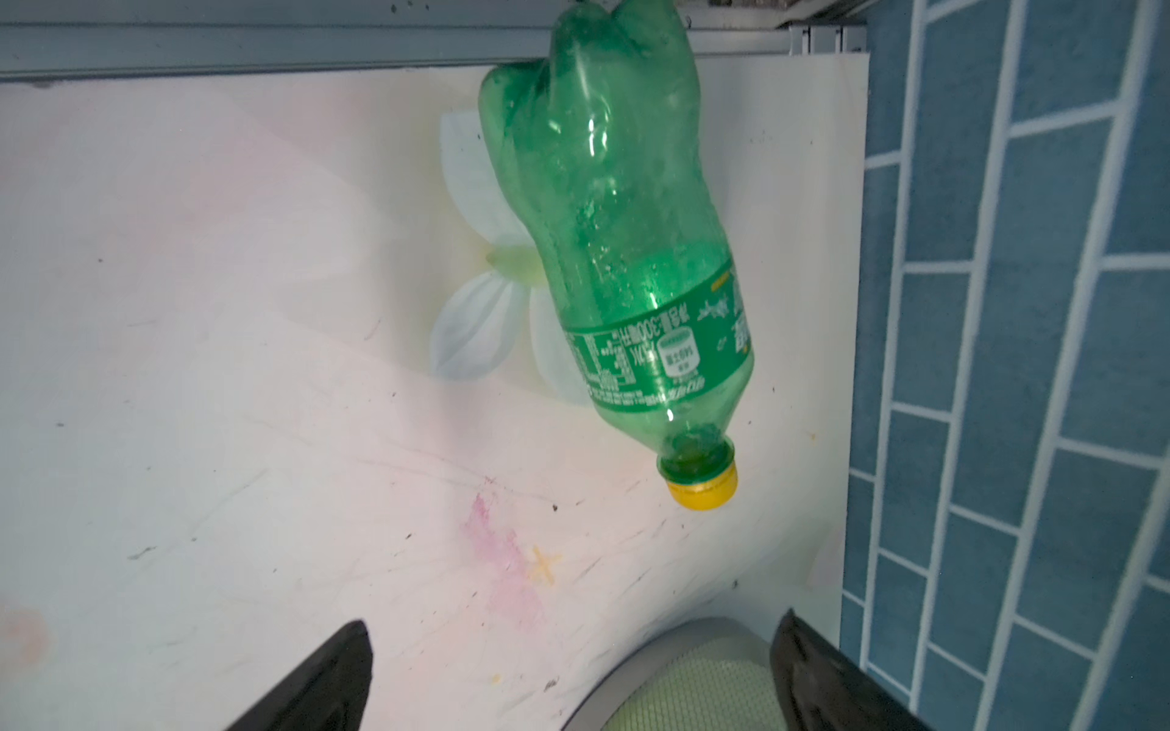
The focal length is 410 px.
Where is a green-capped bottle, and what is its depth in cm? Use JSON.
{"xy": [591, 117], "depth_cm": 10.6}
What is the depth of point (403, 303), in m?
0.144
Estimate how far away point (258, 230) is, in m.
0.121
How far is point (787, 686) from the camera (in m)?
0.089
